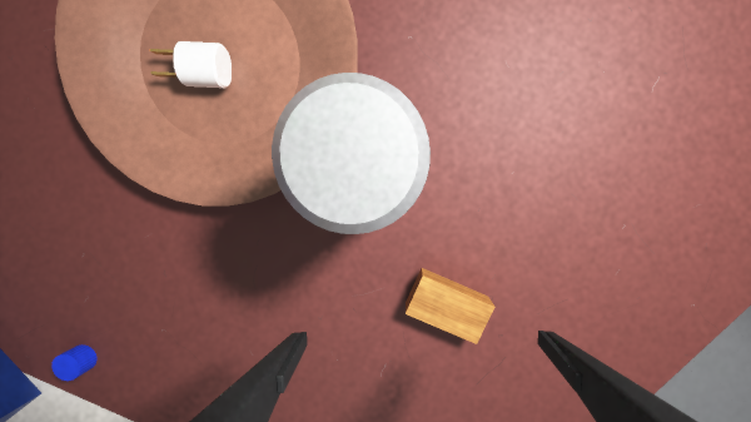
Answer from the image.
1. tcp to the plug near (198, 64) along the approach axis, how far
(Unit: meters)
Roughly 0.098 m
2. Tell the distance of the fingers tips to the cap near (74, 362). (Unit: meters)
Roughly 0.261 m
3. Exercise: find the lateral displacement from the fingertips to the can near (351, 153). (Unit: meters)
0.025 m to the left
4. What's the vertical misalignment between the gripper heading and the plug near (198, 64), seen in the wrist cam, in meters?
0.121 m up
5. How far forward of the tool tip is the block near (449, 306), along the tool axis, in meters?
Roughly 0.098 m
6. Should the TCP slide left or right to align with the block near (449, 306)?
Right
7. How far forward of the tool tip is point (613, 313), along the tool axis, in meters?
Roughly 0.116 m
